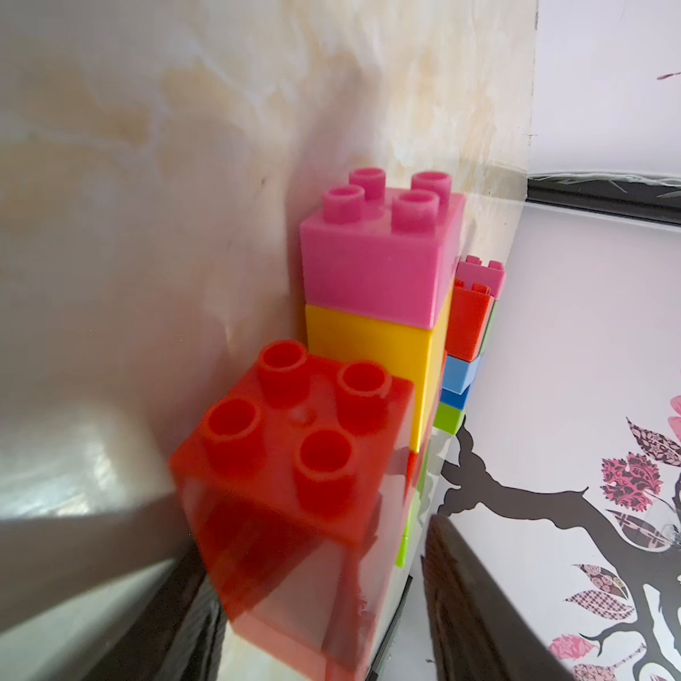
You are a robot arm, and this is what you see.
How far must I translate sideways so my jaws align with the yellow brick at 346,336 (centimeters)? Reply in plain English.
About 0.6 cm right, I think.
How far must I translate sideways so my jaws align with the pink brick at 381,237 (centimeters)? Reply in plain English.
About 1.2 cm right, I think.
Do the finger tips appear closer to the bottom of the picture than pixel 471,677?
No.
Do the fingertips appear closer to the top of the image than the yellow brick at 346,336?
No.
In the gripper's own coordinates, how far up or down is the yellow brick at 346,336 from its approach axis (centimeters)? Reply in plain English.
Shift 4.2 cm up.
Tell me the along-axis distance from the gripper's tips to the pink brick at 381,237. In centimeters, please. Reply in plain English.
1.8 cm from the fingertips.
